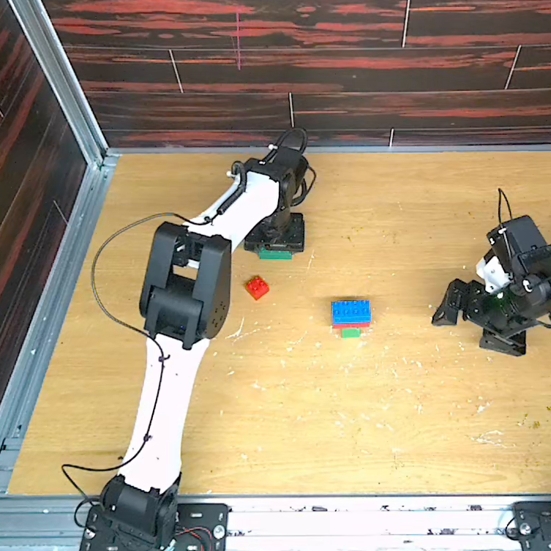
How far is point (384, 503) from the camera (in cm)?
78.5
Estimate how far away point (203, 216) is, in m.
0.678
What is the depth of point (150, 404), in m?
0.643
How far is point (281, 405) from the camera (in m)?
0.868
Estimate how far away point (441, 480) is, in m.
0.801
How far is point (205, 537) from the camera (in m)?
0.740
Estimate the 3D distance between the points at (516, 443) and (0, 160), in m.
0.962
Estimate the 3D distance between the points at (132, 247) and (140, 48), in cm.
39.1
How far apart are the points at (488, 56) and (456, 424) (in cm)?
67.5
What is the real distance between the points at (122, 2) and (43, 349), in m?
0.638
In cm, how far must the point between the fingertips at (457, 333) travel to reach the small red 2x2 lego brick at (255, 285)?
37.0
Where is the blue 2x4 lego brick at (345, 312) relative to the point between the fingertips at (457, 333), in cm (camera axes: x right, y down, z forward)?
-17.7, -2.6, 4.0
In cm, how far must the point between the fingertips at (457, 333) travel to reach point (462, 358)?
9.3
